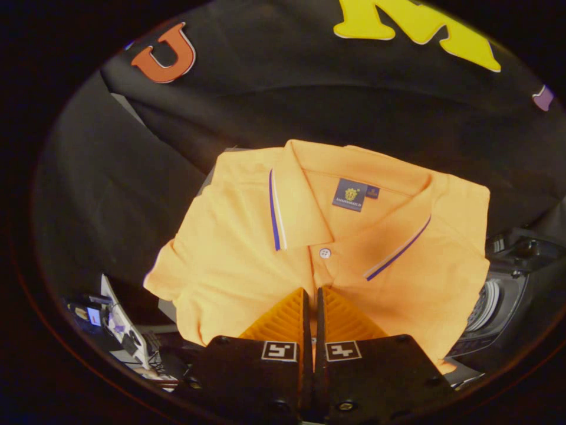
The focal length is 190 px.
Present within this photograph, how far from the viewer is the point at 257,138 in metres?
0.649

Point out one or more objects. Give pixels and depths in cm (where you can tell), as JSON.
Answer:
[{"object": "dark washing machine", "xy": [502, 295]}, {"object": "orange polo shirt", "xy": [263, 248], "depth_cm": 18.1}]

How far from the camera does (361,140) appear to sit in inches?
20.82

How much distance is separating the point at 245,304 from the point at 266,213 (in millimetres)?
107

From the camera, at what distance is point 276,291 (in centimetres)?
15.5

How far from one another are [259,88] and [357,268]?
528 mm

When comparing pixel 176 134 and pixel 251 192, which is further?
pixel 176 134

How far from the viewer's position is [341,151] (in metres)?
0.178

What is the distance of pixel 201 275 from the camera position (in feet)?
0.624

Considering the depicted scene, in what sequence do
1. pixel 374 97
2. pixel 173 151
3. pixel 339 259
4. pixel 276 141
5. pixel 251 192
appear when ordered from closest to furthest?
1. pixel 339 259
2. pixel 251 192
3. pixel 374 97
4. pixel 276 141
5. pixel 173 151

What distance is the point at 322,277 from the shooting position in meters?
0.150

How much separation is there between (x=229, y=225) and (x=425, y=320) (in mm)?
225

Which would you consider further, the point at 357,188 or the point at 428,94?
the point at 428,94

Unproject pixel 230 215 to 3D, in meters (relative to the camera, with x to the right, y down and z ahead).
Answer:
(-0.060, 0.003, 0.212)

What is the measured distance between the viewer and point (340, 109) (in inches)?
16.65

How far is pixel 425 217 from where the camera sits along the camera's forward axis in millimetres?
142

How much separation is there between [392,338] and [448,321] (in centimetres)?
11.1

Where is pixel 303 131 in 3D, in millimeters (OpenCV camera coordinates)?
(56, -300, 565)
